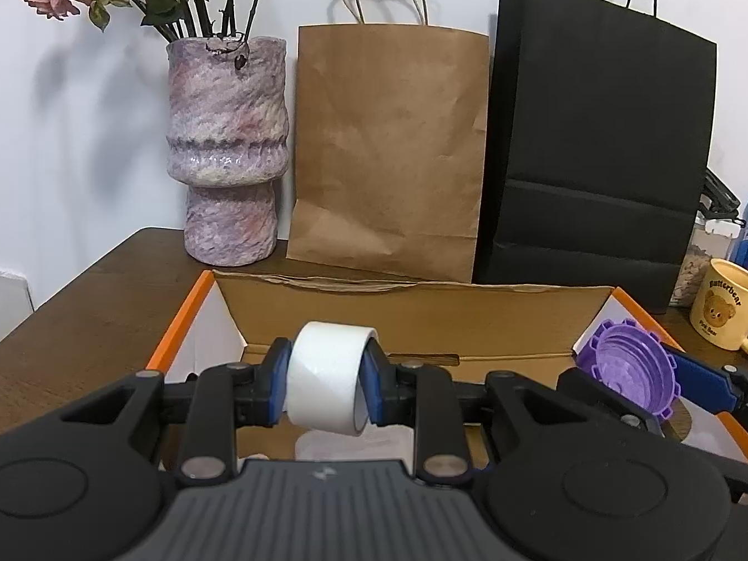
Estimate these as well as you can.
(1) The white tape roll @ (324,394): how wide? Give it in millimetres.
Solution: Just about 21 mm.
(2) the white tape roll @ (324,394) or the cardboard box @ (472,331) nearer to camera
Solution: The white tape roll is nearer.
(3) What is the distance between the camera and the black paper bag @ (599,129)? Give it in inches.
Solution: It's 13.0 in away.
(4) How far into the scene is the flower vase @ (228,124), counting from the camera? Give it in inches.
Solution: Roughly 14.6 in.
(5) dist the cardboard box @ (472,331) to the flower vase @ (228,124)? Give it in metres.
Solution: Close to 0.283 m.
